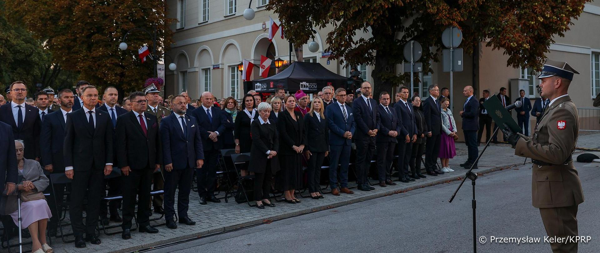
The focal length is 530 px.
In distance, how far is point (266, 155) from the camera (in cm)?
905

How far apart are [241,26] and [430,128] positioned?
1831 centimetres

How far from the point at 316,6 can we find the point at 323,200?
8.80 meters

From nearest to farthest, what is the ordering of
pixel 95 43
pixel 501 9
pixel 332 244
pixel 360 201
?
pixel 332 244 → pixel 360 201 → pixel 501 9 → pixel 95 43

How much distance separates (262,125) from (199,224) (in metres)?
2.11

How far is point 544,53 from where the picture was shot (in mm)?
19750

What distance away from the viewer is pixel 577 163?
43.6ft

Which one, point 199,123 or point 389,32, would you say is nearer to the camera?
point 199,123

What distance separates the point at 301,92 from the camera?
40.0 ft

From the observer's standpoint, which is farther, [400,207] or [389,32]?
[389,32]

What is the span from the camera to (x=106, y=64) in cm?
3103

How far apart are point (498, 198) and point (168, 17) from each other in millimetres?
29135

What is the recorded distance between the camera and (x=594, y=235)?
21.0 ft

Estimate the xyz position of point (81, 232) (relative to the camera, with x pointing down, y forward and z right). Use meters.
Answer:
(1.37, 6.79, -2.83)

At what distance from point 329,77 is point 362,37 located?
574 centimetres

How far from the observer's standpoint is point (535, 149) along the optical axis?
13.7 feet

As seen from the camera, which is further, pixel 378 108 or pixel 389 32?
pixel 389 32

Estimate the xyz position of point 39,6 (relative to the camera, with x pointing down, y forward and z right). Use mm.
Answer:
(-7271, 31891, -15821)

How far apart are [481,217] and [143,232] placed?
486 centimetres

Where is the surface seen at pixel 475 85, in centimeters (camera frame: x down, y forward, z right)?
(-156, 2012, 671)

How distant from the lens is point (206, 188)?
1006 centimetres

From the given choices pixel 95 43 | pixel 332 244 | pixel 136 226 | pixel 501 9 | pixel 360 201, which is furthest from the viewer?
pixel 95 43

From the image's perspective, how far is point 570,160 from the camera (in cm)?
432
